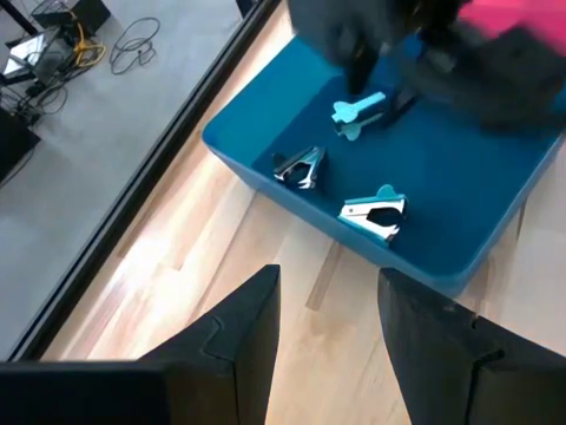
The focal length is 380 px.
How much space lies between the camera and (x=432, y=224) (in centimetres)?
29.7

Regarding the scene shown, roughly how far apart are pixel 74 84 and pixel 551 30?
3049mm

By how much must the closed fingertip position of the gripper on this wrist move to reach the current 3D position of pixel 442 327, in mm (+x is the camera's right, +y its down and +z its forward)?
(16, 1, -41)

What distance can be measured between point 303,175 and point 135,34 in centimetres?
297.4

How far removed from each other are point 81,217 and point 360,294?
192.8 centimetres

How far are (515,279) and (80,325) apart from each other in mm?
384

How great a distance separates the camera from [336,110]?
1.192 feet

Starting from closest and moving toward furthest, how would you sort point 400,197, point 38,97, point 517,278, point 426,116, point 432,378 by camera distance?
point 432,378 → point 517,278 → point 400,197 → point 426,116 → point 38,97

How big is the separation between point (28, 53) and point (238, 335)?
363.8 centimetres

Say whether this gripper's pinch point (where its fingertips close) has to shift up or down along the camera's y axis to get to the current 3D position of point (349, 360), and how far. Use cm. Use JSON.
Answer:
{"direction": "down", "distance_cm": 8.5}

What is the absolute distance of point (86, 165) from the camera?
2138 mm

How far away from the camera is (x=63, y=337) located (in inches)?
14.88

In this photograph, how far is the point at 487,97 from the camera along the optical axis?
18.6cm

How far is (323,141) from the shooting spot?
0.384 metres

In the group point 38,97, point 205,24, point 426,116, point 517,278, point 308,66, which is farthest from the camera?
point 38,97

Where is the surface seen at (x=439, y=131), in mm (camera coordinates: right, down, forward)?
(141, -73, 340)

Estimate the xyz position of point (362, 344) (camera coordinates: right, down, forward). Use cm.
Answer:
(5.7, 9.4, 27.2)

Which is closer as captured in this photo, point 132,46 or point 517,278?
point 517,278

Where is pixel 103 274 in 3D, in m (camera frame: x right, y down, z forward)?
(-0.187, 0.065, 0.402)

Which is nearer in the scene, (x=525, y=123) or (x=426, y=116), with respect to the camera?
(x=525, y=123)

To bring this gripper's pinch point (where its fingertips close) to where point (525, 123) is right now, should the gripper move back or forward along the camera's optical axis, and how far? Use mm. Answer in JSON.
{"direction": "forward", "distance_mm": 75}

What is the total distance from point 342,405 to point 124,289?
0.787ft

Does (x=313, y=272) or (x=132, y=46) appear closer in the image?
(x=313, y=272)

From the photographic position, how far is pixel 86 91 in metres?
2.610

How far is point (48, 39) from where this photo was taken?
298.4 centimetres

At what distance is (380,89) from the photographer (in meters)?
0.391

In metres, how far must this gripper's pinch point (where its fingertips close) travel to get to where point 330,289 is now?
0.199
